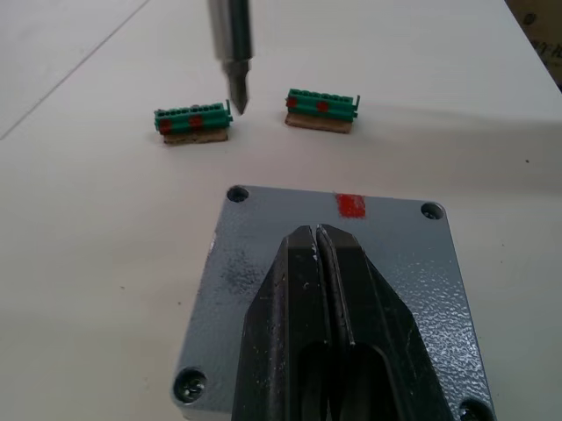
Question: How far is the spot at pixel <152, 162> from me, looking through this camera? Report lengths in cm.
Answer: Its depth is about 22 cm.

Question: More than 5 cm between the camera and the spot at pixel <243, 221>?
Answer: yes

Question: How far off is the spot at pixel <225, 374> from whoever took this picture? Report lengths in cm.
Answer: I'd estimate 8 cm.

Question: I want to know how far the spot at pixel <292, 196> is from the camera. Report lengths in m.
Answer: The depth is 0.12 m.

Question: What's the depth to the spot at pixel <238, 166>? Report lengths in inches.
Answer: Roughly 8 in.

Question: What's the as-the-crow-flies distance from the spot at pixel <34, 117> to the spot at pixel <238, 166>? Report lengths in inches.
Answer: 6 in

